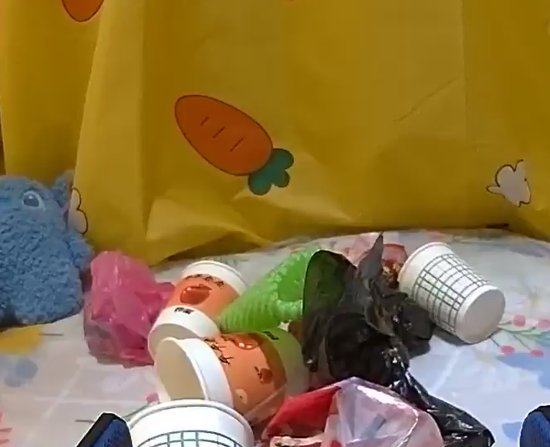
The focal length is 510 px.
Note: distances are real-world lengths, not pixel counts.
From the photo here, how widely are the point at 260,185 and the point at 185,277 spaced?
26.1 centimetres

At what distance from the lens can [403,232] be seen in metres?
0.61

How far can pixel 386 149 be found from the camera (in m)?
0.56

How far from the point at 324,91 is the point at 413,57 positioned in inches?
4.54

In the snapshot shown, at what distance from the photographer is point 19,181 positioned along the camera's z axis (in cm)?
54.0

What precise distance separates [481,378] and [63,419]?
30.6 centimetres

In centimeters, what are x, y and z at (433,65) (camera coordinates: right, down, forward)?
(16.5, -17.3, 50.2)

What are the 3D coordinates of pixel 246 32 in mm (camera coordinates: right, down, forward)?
(-38, -234, 586)

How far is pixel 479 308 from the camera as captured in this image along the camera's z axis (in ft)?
1.21

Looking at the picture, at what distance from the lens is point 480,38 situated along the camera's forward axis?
48.6 cm

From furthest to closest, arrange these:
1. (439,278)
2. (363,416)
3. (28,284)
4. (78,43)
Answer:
(78,43)
(28,284)
(439,278)
(363,416)

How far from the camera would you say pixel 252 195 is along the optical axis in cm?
64.4

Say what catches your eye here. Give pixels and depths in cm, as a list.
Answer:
- yellow carrot-print curtain (416, 4): 48.6 cm
- black bag (374, 326): 26.4 cm
- pink bag (123, 305): 38.0 cm
- green cone (275, 289): 26.5 cm
- orange printed cup (242, 371): 27.6 cm
- blue plush toy (7, 260): 46.8 cm

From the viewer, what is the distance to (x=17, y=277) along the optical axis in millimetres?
470

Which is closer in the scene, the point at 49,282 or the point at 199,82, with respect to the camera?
the point at 49,282

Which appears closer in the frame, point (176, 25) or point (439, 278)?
point (439, 278)

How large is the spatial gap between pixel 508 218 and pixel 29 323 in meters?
0.56

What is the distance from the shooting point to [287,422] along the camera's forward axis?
0.23 m
